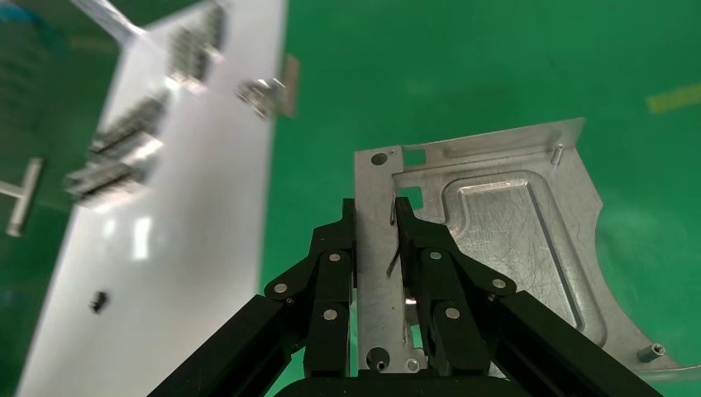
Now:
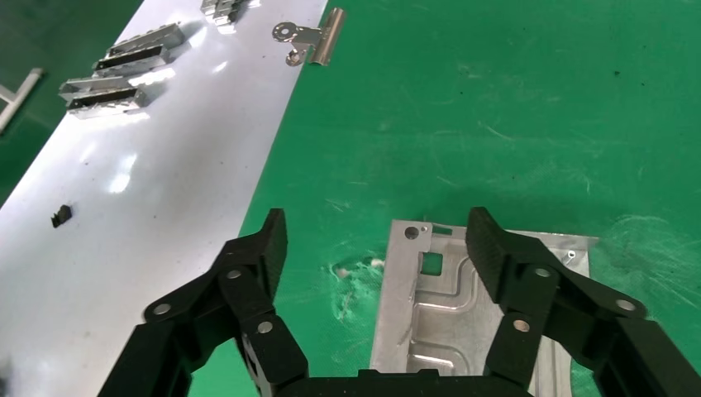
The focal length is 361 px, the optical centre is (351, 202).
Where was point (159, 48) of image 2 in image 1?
[143, 125]
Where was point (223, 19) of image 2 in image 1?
[193, 81]
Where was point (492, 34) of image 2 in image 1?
[434, 49]
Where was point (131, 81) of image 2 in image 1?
[125, 161]
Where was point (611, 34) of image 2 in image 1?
[539, 24]
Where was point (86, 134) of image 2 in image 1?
[99, 221]
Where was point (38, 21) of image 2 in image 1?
[26, 114]
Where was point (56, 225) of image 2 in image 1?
[95, 311]
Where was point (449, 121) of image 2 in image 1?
[414, 143]
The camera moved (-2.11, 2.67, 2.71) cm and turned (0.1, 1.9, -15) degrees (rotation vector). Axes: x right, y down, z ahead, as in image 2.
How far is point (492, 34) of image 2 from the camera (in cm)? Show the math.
In image 1: (434, 49)
Lens distortion: small
Corrected for the turn = (434, 49) rotated by (-0.1, -1.9, 15) degrees = (458, 76)
Shift in y = 76 - 34 = 42 px
Pixels from centre = 76 - 202 = -126 px
Depth = (focal length · move down - pixels from centre · move ahead) / shift = (361 · 2.67 - (-126) · 2.71) / 42 = (963.87 - (-341.46)) / 42 = 1305.33 / 42 = 31.1 cm
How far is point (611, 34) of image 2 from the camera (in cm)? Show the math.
In image 1: (539, 24)
Lens distortion: small
Corrected for the turn = (539, 24) rotated by (-0.1, -1.9, 15) degrees = (563, 80)
Shift in x = 563 - 611 = -48 px
Pixels from centre = 563 - 351 = 212 px
Depth = (focal length · move right - pixels from centre · move ahead) / shift = (361 · (-2.11) - 212 · 2.71) / (-48) = (-761.71 - 574.52) / (-48) = -1336.23 / (-48) = 27.8 cm
